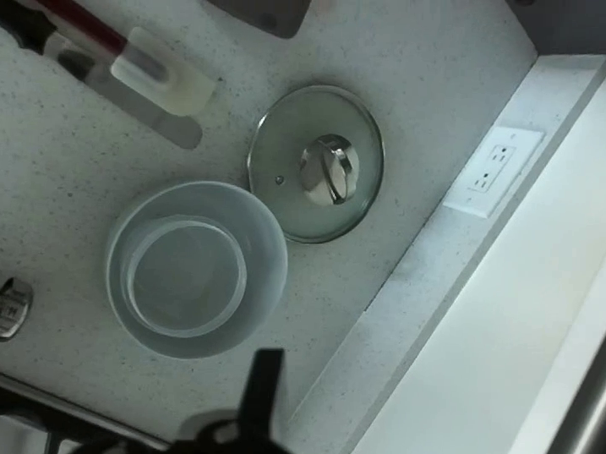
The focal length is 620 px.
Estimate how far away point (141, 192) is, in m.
0.604
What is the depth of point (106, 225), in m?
0.596
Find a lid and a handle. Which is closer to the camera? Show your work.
Lid: at (315, 163), depth: about 67.8 cm
Handle: at (30, 36), depth: about 50.6 cm
Depths: 50.6 < 67.8
Closer: handle
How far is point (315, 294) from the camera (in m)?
0.755
